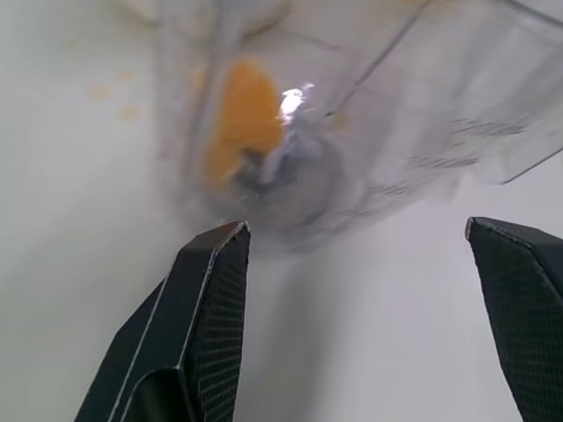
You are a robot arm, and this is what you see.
How far is point (332, 338) away from point (188, 344) (mm)? Tell me briefly.

Approximately 141 mm.

How far is point (203, 330) away from point (525, 243) (mm)? Tell me briefly.

Approximately 53 mm.

How far is point (197, 263) away from point (203, 384) (mm)? Tell me briefly.

Approximately 18 mm.

Find the depth of point (525, 243). Measure in mm. Tell me briefly.

77 mm, roughly.

At what distance from the camera does point (203, 330) appear (mm)? Tell me briefly.

Estimated at 67 mm.

Guess how far point (332, 338) is from the lens. Measure in mm. Answer in a sentence.

The depth is 195 mm.

